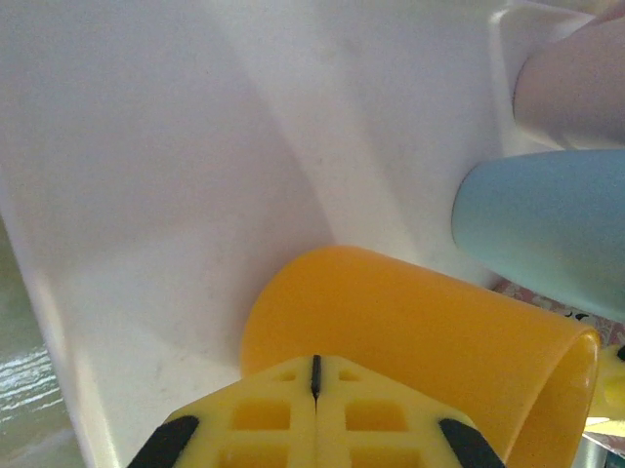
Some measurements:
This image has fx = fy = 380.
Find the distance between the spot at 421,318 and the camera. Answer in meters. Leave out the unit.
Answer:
0.104
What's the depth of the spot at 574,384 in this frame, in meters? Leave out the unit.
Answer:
0.124
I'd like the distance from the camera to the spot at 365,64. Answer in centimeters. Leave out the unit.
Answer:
16.1
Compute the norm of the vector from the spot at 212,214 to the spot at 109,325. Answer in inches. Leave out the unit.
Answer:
1.9
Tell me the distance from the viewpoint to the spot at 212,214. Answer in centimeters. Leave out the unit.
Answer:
13.3
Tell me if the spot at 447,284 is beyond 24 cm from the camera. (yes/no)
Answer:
No.
